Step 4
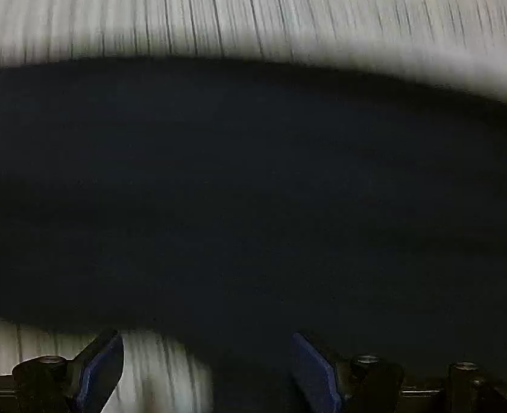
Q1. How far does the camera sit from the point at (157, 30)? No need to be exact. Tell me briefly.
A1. Approximately 0.28 meters.

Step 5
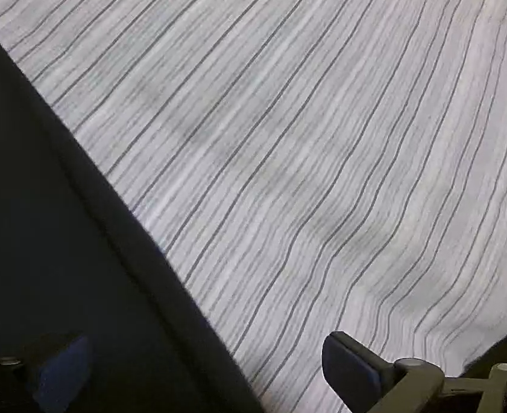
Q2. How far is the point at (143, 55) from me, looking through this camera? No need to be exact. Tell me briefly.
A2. Roughly 0.21 meters.

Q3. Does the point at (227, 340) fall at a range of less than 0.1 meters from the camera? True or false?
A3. false

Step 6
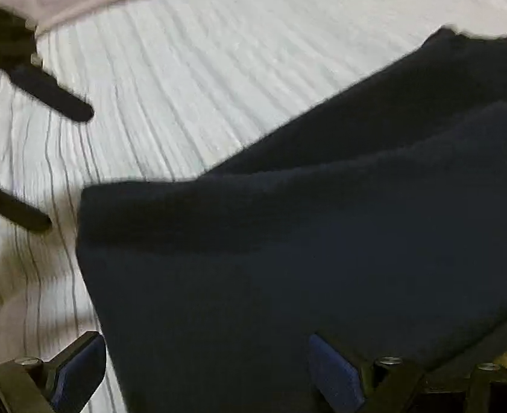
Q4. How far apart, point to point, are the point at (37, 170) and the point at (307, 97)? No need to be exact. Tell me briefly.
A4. Looks like 0.22 meters.

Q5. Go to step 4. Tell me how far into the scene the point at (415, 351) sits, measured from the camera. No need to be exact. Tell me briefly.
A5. Estimated at 0.17 meters.

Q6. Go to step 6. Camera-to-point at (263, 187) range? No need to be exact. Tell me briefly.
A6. It's roughly 0.24 meters from the lens.

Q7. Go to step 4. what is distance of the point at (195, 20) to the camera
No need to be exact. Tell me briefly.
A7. 0.29 meters or so.

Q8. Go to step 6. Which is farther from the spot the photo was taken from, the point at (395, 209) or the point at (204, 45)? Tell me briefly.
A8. Probably the point at (204, 45).

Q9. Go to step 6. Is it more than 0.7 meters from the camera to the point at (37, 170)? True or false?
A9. false

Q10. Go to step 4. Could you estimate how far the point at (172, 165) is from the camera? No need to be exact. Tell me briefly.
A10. The point at (172, 165) sits about 0.20 meters away.

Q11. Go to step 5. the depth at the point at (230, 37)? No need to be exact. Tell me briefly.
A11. The depth is 0.23 meters.

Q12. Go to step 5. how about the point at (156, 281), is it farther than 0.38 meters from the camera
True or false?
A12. false

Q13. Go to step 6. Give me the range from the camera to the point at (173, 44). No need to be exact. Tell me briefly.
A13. Maybe 0.45 meters.

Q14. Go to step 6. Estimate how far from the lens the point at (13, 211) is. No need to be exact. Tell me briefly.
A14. It's 0.20 meters away.

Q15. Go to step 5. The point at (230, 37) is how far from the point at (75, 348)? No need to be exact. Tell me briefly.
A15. Somewhere around 0.18 meters.

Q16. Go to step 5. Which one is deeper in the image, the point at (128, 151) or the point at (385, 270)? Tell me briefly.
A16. The point at (385, 270) is the more distant one.

